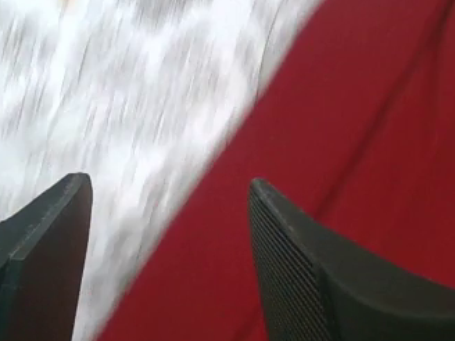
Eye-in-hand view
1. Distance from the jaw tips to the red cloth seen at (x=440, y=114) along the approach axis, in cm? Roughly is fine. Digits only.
9
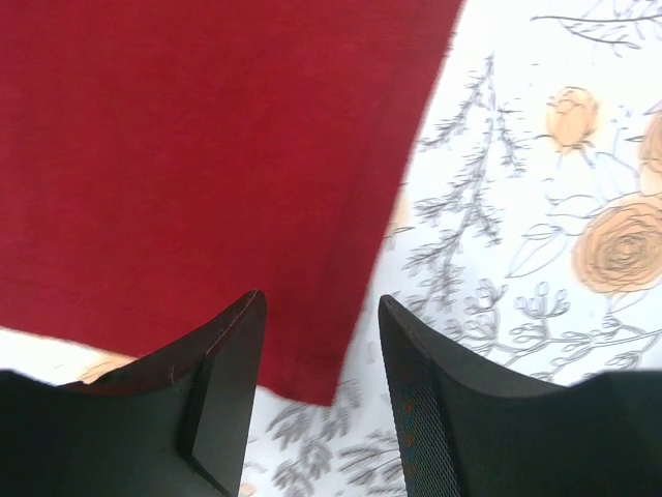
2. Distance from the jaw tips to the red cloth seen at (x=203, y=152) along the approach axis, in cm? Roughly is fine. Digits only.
4
